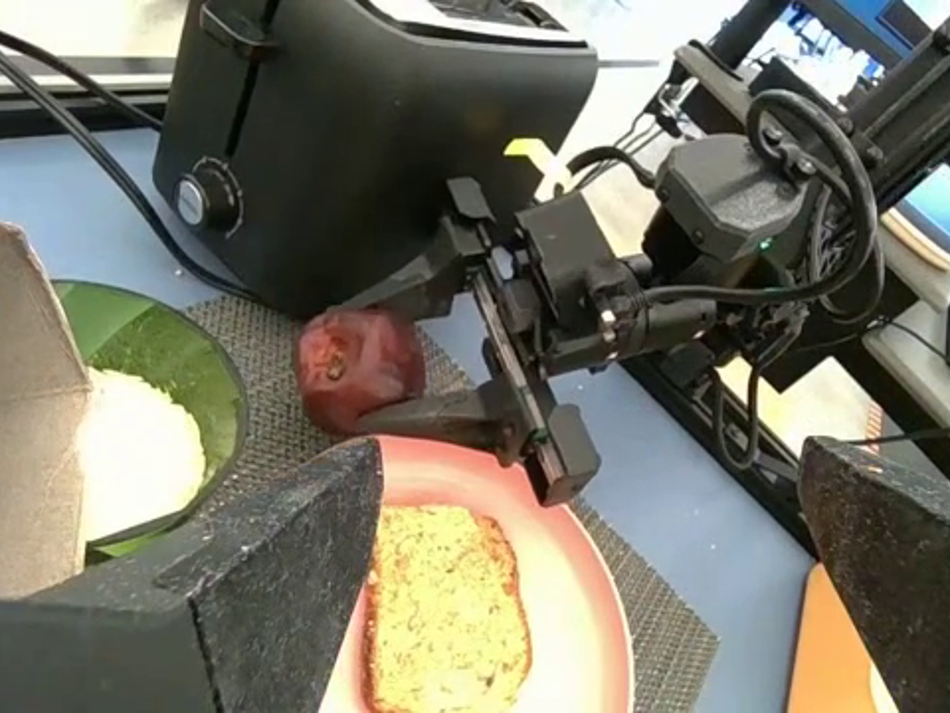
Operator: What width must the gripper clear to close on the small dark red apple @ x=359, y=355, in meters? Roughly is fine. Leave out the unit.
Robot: 0.06
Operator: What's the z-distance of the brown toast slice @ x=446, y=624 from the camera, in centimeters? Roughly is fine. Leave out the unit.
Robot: 30
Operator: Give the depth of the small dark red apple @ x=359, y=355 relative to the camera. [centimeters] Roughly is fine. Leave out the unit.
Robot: 30
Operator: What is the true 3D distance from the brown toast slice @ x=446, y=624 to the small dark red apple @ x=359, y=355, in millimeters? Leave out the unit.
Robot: 132
